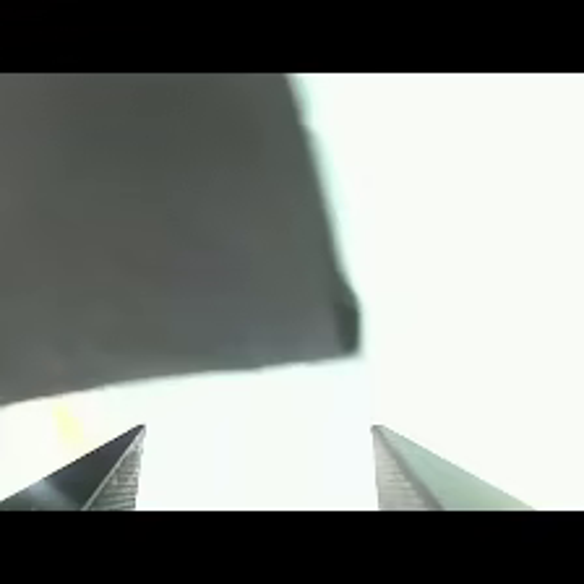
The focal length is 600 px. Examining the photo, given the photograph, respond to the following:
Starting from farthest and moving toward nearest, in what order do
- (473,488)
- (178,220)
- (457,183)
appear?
1. (178,220)
2. (457,183)
3. (473,488)

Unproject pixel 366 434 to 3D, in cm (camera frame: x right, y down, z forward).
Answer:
(5.0, 4.9, 26.6)

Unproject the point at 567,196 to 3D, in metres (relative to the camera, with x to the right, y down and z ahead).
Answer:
(0.095, -0.039, 0.181)

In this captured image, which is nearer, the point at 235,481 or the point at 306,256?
the point at 306,256

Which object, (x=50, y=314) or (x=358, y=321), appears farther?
(x=50, y=314)

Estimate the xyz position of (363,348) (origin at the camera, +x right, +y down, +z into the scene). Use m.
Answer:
(0.045, 0.010, 0.246)

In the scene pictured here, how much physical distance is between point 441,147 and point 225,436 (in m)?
0.185

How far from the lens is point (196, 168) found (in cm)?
24.1

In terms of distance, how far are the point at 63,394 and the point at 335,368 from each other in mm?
195

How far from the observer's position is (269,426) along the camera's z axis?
295 mm

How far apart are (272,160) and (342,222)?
0.116 feet

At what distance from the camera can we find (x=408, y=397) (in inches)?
9.67

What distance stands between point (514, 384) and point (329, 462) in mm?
100

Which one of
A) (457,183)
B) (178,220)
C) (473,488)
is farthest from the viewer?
(178,220)

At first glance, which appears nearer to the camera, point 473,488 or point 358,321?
point 473,488

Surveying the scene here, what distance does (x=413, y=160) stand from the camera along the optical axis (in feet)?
0.656

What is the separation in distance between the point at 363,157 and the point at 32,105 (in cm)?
15.4

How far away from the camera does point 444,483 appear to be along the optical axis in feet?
0.480

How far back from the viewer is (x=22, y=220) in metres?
0.307

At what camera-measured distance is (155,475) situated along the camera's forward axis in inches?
14.48

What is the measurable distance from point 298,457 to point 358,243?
0.121 m

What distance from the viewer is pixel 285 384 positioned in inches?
10.85

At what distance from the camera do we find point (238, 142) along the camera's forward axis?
22.7 centimetres
